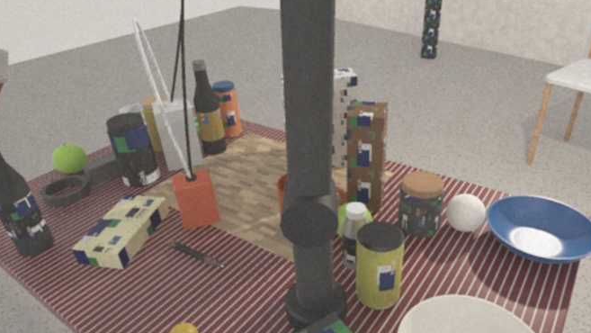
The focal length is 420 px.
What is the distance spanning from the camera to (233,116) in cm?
112.5

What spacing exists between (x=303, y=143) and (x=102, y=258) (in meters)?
0.48

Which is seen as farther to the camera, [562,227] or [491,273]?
[562,227]

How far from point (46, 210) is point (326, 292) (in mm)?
674

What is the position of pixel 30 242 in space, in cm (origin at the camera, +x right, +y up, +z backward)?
(-47.8, -13.8, -77.1)

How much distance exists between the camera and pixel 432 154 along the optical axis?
7.370 feet

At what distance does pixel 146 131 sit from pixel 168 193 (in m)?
0.14

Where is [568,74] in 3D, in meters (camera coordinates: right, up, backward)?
(1.247, 0.420, -1.868)

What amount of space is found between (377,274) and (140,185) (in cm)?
61.2

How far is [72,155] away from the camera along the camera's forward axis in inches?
39.81

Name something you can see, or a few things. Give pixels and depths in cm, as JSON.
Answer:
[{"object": "bottle", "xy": [13, 200], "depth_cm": 72.8}, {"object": "jar", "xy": [420, 203], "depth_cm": 70.3}, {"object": "box", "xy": [366, 153], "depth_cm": 76.4}]

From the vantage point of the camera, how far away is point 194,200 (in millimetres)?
789

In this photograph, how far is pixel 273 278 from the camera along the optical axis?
0.69 m

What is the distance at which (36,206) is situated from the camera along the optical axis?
0.77 meters

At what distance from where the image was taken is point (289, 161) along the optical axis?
475mm

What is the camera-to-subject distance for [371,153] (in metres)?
0.76
